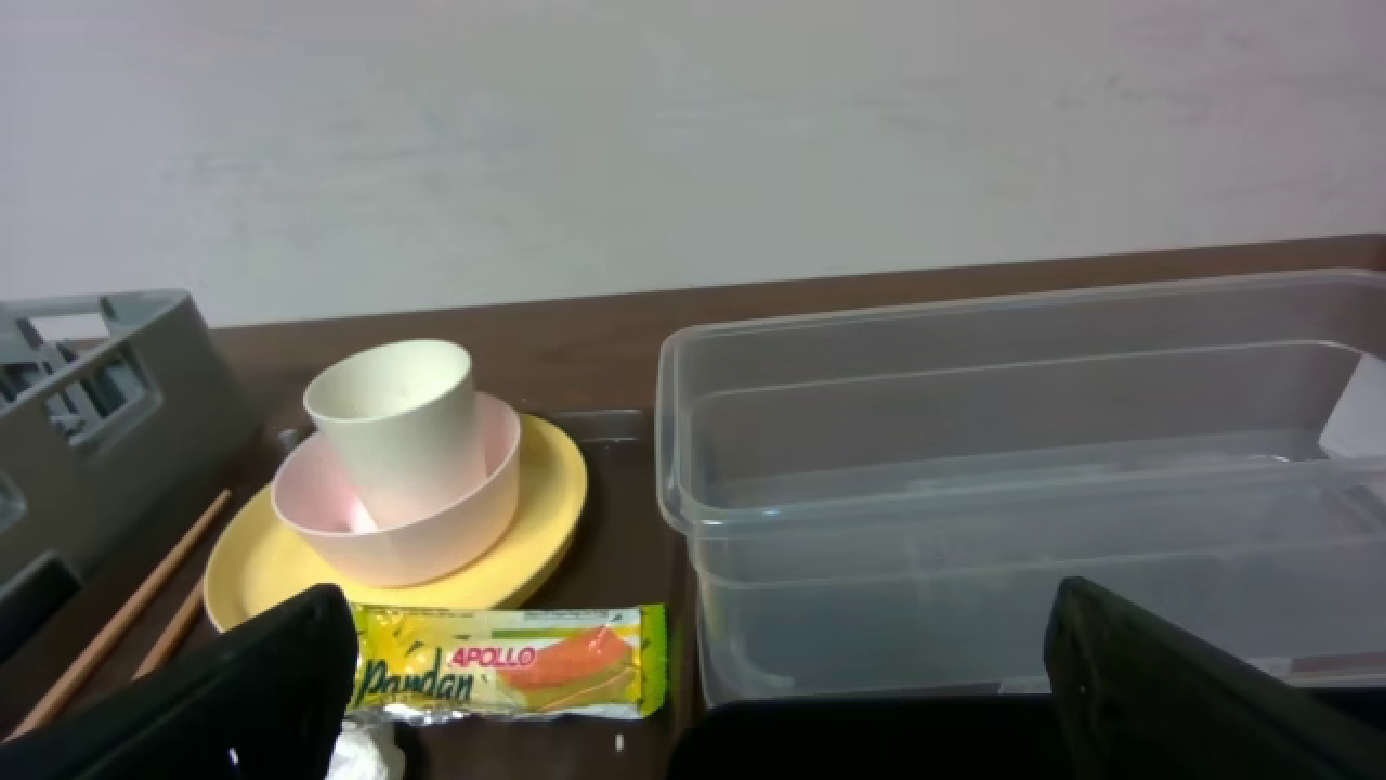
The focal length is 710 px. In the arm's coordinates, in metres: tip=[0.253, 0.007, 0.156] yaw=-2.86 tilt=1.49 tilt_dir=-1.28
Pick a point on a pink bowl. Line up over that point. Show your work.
Pink bowl: pixel (397, 555)
Where the gripper would land: below the image
Offset right in the image ≈ -0.148 m
Offset up in the image ≈ 0.170 m
Image right, in the arm's axes = (cos(yaw), sin(yaw)) = (cos(-2.86), sin(-2.86)) = (-0.961, -0.278)
Image up, in the arm's axes = (-sin(yaw), cos(yaw)) = (0.278, -0.961)
Move = offset right × image right + offset up × image up = -0.148 × (-0.961, -0.278) + 0.170 × (0.278, -0.961) = (0.189, -0.122) m
New position = tip + move = (0.253, 0.007) + (0.189, -0.122) = (0.442, -0.115) m
Distance to move = √(0.189² + (-0.122)²) = 0.225 m
Lined up before moving (within 0.02 m)? 0.225 ≥ 0.02, so no
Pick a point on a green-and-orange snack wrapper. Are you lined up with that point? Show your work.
Green-and-orange snack wrapper: pixel (455, 664)
Where the gripper would land: below the image
Offset right in the image ≈ -0.108 m
Offset up in the image ≈ 0.117 m
Image right, in the arm's axes = (cos(yaw), sin(yaw)) = (cos(-2.86), sin(-2.86)) = (-0.961, -0.278)
Image up, in the arm's axes = (-sin(yaw), cos(yaw)) = (0.278, -0.961)
Move = offset right × image right + offset up × image up = -0.108 × (-0.961, -0.278) + 0.117 × (0.278, -0.961) = (0.136, -0.082) m
New position = tip + move = (0.253, 0.007) + (0.136, -0.082) = (0.389, -0.075) m
Distance to move = √(0.136² + (-0.082)²) = 0.159 m
Lined up (within 0.02 m)? 0.159 ≥ 0.02, so no
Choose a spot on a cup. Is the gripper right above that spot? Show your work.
Cup: pixel (421, 412)
Where the gripper would land: below the image
Offset right in the image ≈ -0.123 m
Offset up in the image ≈ 0.187 m
Image right, in the arm's axes = (cos(yaw), sin(yaw)) = (cos(-2.86), sin(-2.86)) = (-0.961, -0.278)
Image up, in the arm's axes = (-sin(yaw), cos(yaw)) = (0.278, -0.961)
Move = offset right × image right + offset up × image up = -0.123 × (-0.961, -0.278) + 0.187 × (0.278, -0.961) = (0.170, -0.146) m
New position = tip + move = (0.253, 0.007) + (0.170, -0.146) = (0.423, -0.139) m
Distance to move = √(0.170² + (-0.146)²) = 0.224 m
Lined up (within 0.02 m)? 0.224 ≥ 0.02, so no
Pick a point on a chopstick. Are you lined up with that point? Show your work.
Chopstick: pixel (59, 694)
Where the gripper would land: below the image
Offset right in the image ≈ -0.287 m
Offset up in the image ≈ 0.126 m
Image right, in the arm's axes = (cos(yaw), sin(yaw)) = (cos(-2.86), sin(-2.86)) = (-0.961, -0.278)
Image up, in the arm's axes = (-sin(yaw), cos(yaw)) = (0.278, -0.961)
Move = offset right × image right + offset up × image up = -0.287 × (-0.961, -0.278) + 0.126 × (0.278, -0.961) = (0.311, -0.041) m
New position = tip + move = (0.253, 0.007) + (0.311, -0.041) = (0.564, -0.034) m
Distance to move = √(0.311² + (-0.041)²) = 0.314 m
Lined up (within 0.02 m)? 0.314 ≥ 0.02, so no
